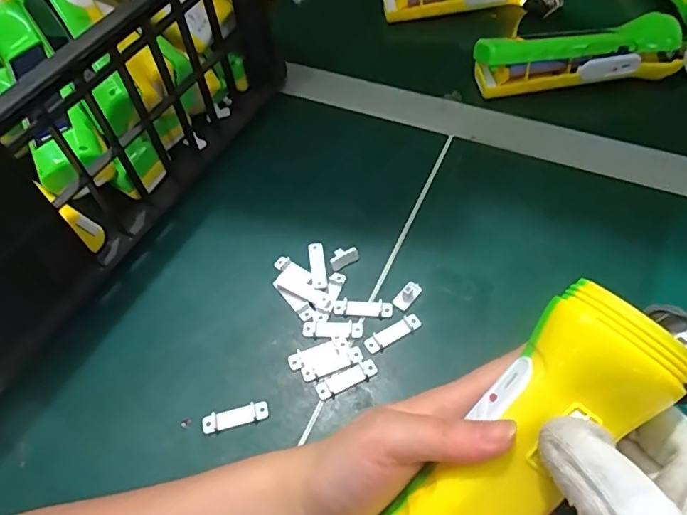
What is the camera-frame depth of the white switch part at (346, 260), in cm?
33.7
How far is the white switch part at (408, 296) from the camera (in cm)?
31.8
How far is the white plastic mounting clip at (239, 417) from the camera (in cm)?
28.3
